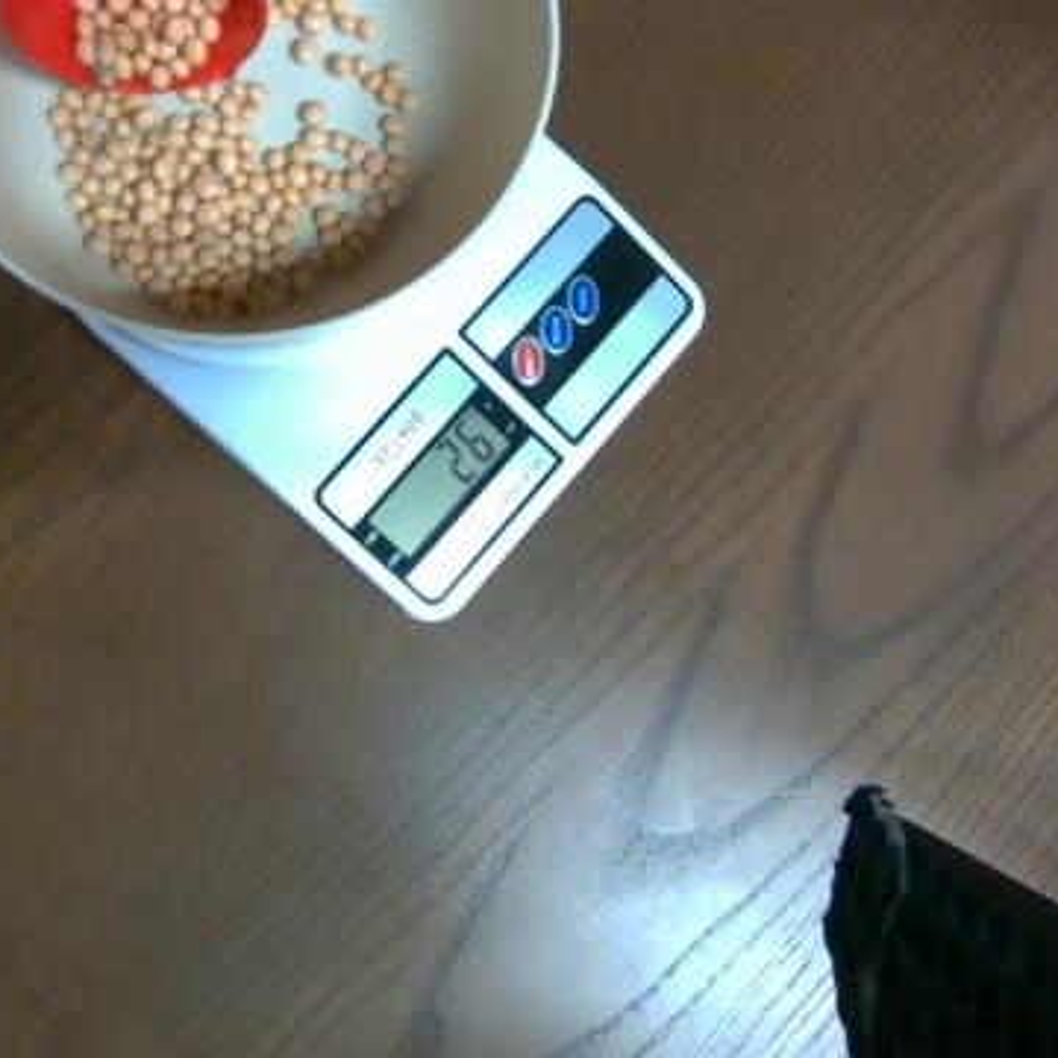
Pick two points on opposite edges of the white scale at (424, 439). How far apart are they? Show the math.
Actual size ~ 15.1 cm
Edges: (262, 479), (558, 148)
Size in pixels = sqrt((558 - 262)**2 + (479 - 148)**2) = 444 px
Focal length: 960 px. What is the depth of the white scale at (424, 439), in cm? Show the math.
Depth = focal length * actual size / size in pixels = 960 * 15.1 / 444 = 32.6 cm
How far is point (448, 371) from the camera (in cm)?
31.7
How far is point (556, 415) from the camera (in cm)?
32.4
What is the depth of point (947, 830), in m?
0.34
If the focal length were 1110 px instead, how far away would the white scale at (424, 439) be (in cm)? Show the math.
Depth = focal length * actual size / size in pixels = 1110 * 15.1 / 444 = 37.8 cm
